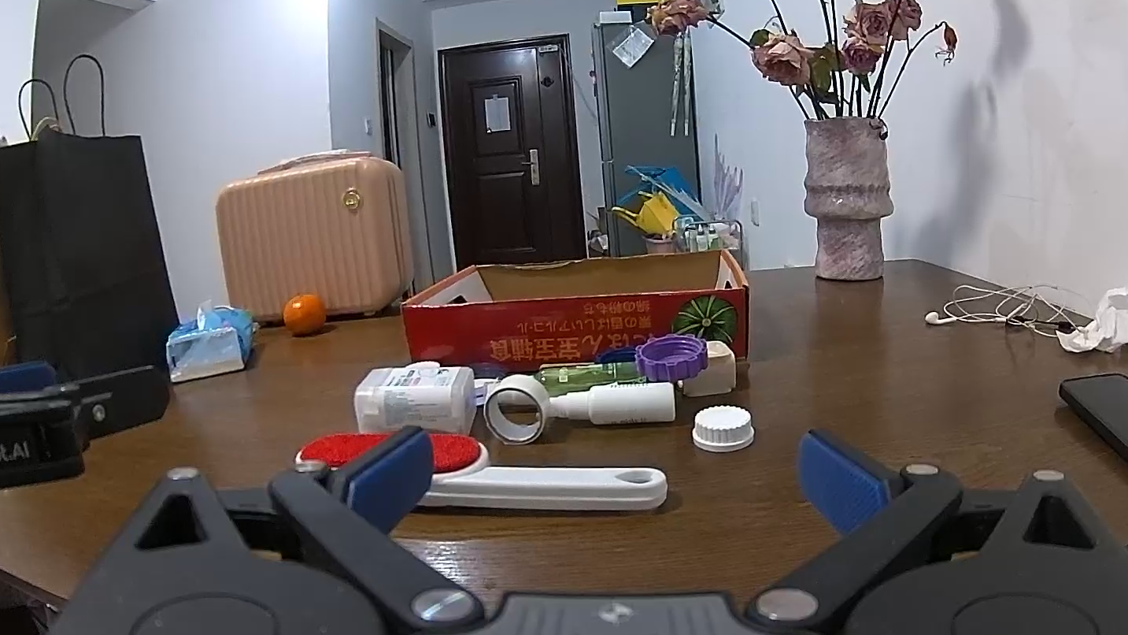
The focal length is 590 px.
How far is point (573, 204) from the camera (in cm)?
522.1
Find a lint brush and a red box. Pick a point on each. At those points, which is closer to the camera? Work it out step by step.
Lint brush: pixel (538, 476), depth: about 32.4 cm
Red box: pixel (578, 318), depth: about 53.7 cm
Depths: 32.4 < 53.7
Closer: lint brush
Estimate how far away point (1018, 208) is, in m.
0.674
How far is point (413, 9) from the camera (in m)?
4.259
